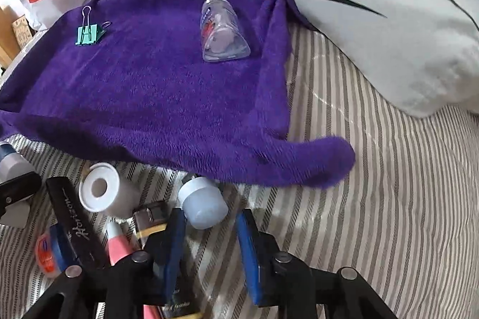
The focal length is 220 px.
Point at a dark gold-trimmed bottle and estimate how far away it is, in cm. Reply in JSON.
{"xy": [180, 306], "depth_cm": 10.1}
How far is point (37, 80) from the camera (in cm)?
22.0
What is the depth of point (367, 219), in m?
0.114
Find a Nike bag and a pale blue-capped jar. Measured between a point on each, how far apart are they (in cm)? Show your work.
Nike bag: at (367, 4), depth ≈ 10.6 cm
Pale blue-capped jar: at (204, 202), depth ≈ 11.0 cm
Gap across the image ≈ 18.8 cm
Depth gap = 11.0 - 10.6 = 0.4 cm
Distance = √(gap across the image² + depth gap²) = √(18.8² + 0.4²) = 18.8 cm
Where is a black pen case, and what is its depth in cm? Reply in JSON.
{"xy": [76, 230], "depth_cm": 12.0}
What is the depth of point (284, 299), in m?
0.053
